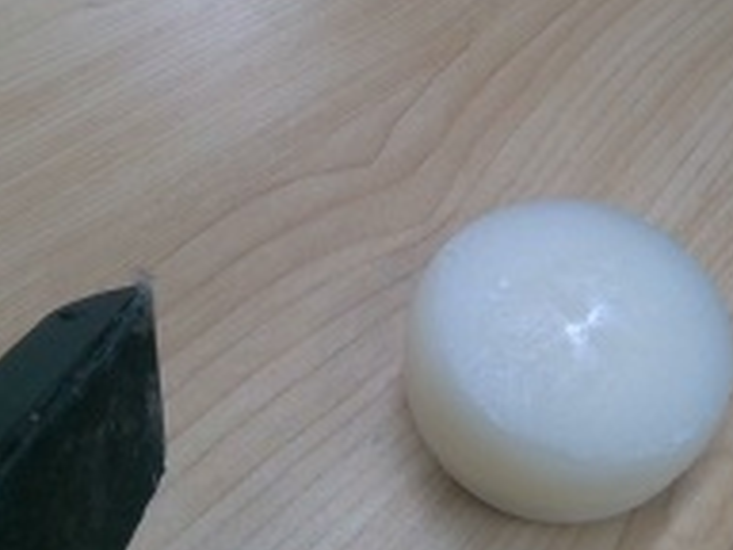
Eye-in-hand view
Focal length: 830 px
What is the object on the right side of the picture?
It is a white, rounded, puck-shaped object with a slightly shiny top.
Less than 200 mm from the camera: is that where the white puck near 570,349 is?
yes
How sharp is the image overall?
Somewhat blurry and low in resolution.
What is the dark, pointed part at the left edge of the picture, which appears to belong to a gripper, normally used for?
Grasping and holding objects.
So how far away from us is the surface at 162,288 in this picture? Answer in mm.
206
